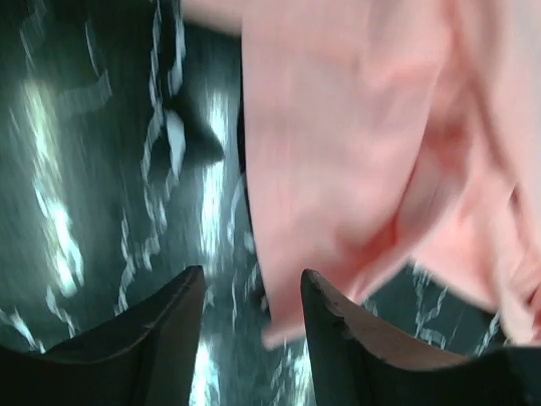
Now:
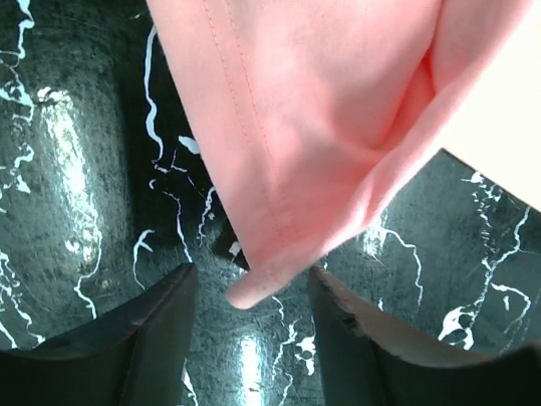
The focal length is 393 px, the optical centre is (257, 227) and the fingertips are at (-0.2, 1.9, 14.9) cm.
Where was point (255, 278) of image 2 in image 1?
[282, 330]
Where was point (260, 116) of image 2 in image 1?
[295, 231]
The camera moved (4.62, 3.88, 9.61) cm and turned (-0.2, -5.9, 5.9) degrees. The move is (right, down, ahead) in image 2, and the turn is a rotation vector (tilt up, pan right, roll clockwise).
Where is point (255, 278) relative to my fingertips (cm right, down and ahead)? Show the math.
In image 1: (282, 330)
Lens distortion: small
Corrected for the turn = (282, 330) rotated by (0.2, 5.9, -5.9) degrees = (334, 325)
Shift in x = 334 - 255 = 79 px
Pixels from centre = 334 - 257 = 77 px
Depth = (focal length * move right - pixels from centre * move ahead) / shift = (393 * 4.62 - 77 * 9.61) / 79 = (1815.66 - 739.97) / 79 = 1075.69 / 79 = 13.6 cm
Right of the camera = (x - centre x) * depth / focal length = (255 - 257) * 13.6 / 393 = -0.1 cm
Down from the camera = (y - centre y) * depth / focal length = (278 - 227) * 13.6 / 393 = 1.8 cm
Offset = (right, down, depth) - fingertips = (-0.1, 1.8, 13.6) - (-0.2, 1.9, 14.9) = (0.1, -0.1, -1.3) cm
Between the fingers? maybe
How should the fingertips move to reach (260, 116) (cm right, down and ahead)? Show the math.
In image 1: (295, 231)
Lens distortion: small
Corrected for the turn = (295, 231) rotated by (0.2, 5.9, -5.9) degrees = (336, 224)
Shift in y = 224 - 116 = 108 px
Pixels from centre = 224 - 227 = -3 px
Depth = (focal length * move down - pixels from centre * move ahead) / shift = (393 * 3.88 - (-3) * 9.61) / 108 = (1524.84 - (-28.83)) / 108 = 1553.67 / 108 = 14.4 cm
Right of the camera = (x - centre x) * depth / focal length = (260 - 257) * 14.4 / 393 = 0.1 cm
Down from the camera = (y - centre y) * depth / focal length = (116 - 227) * 14.4 / 393 = -4.1 cm
Offset = (right, down, depth) - fingertips = (0.1, -4.1, 14.4) - (-0.2, 1.9, 14.9) = (0.3, -6.0, -0.5) cm
Between the fingers? no
